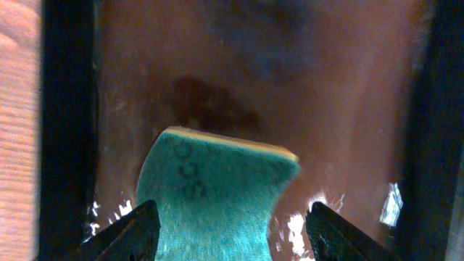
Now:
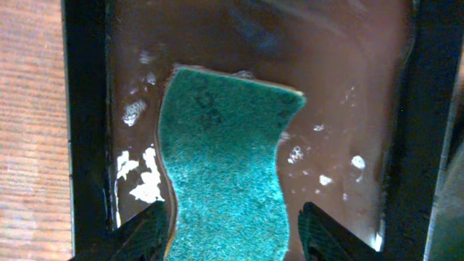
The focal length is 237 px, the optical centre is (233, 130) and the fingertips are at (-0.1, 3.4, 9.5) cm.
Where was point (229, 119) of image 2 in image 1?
[215, 191]
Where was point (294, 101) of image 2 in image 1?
[287, 167]
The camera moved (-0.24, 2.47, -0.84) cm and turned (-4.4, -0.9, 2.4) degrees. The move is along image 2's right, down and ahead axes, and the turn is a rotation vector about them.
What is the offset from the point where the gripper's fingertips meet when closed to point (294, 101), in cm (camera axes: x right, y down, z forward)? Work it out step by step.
Match in image 1: (287, 167)
Lens distortion: small
Without the rotation = (287, 167) rotated by (4.4, 0.9, -2.4) degrees = (292, 146)
Shift in y = 146 − 101 = 45 px
Pixels from centre = 146 − 130 = 16 px
Depth = (focal length × move down − pixels from centre × move ahead) / shift = (237 × 2.47 − 16 × (-0.84)) / 45 = (585.39 − (-13.44)) / 45 = 598.83 / 45 = 13.3 cm
Right of the camera = (x − centre x) × depth / focal length = (294 − 233) × 13.3 / 237 = 3.4 cm
Down from the camera = (y − centre y) × depth / focal length = (101 − 130) × 13.3 / 237 = -1.6 cm
Offset = (right, down, depth) − fingertips = (3.4, -1.6, 13.3) − (-0.1, 3.4, 9.5) = (3.5, -5.0, 3.8) cm
Between the fingers? no
